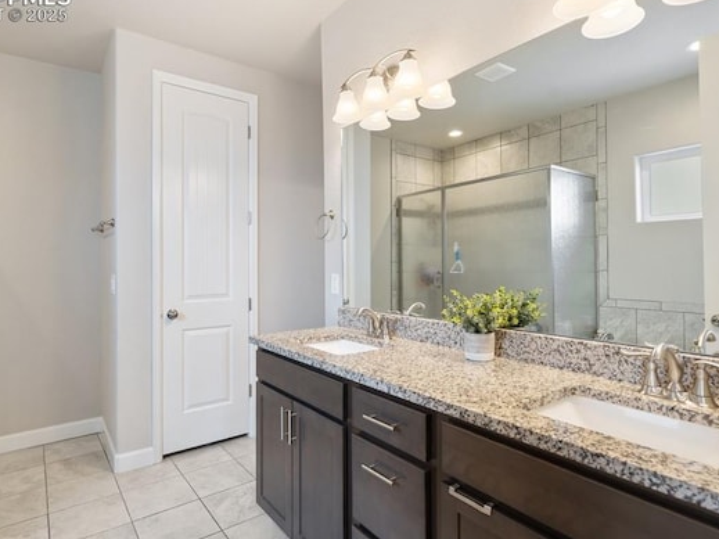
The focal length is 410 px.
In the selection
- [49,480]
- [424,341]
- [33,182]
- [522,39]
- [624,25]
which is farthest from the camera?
[33,182]

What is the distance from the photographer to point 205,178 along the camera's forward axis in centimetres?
280

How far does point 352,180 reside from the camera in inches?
91.6

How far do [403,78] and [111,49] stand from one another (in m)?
2.01

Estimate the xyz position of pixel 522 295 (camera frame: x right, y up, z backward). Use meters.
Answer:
(0.62, -0.10, -1.60)

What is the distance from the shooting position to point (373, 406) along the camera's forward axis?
1.33 meters

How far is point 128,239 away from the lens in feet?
8.19

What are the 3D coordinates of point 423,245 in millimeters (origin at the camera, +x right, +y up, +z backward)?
(308, 116, -2038)

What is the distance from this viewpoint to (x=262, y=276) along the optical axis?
3.03m

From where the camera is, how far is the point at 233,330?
9.55 ft

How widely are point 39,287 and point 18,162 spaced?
88 centimetres

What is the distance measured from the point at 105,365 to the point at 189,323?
77 cm

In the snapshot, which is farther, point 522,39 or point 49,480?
point 49,480

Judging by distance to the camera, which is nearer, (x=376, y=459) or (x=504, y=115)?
(x=376, y=459)

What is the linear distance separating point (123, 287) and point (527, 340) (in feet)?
7.48

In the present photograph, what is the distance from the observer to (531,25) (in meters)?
1.49

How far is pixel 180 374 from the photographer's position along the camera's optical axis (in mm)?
2686

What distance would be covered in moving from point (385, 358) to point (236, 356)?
1.68 m

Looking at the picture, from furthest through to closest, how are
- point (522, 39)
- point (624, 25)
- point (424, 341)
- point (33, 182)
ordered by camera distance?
point (33, 182) > point (424, 341) > point (522, 39) > point (624, 25)

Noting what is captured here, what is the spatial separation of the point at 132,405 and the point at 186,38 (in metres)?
2.35

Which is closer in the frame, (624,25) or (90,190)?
(624,25)

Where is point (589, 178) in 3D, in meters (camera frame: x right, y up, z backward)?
(0.75, 0.30, -1.40)

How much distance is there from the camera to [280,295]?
3.13m
